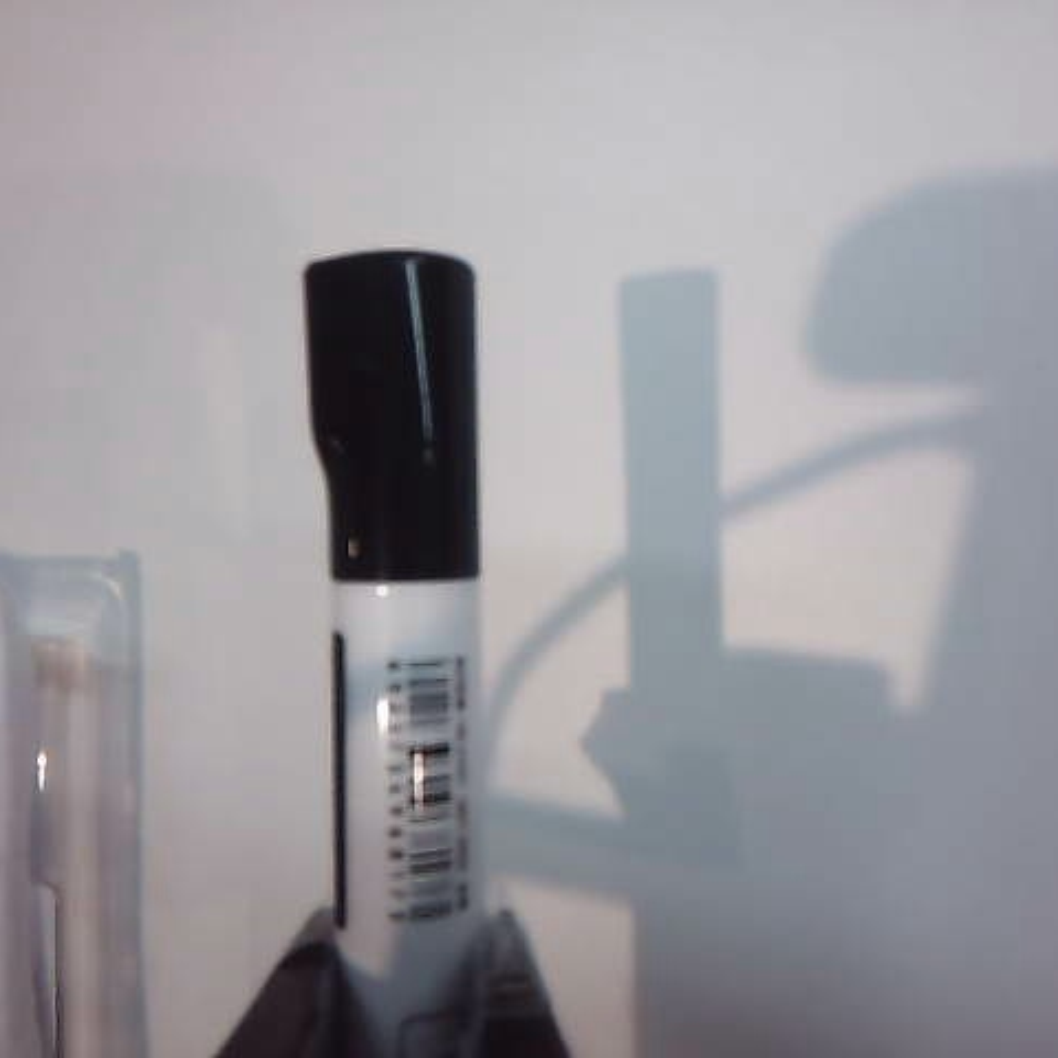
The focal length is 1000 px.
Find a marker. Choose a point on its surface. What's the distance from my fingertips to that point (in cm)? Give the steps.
Where the fingertips would meet: pixel (408, 916), depth ≈ 9.6 cm
Marker: pixel (393, 309), depth ≈ 8.8 cm
Ahead = object depth − fingertip depth = 8.8 − 9.6 = -0.8 cm
Right of the fingertips ≈ -0.1 cm
Down from the fingertips ≈ -5.6 cm
Total distance = √(ahead² + right² + down²) = √((-0.8)² + (-0.1)² + (-5.6)²) = 5.7 cm
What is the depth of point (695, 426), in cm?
16.1
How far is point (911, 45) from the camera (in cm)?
14.8
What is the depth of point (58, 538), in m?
0.22
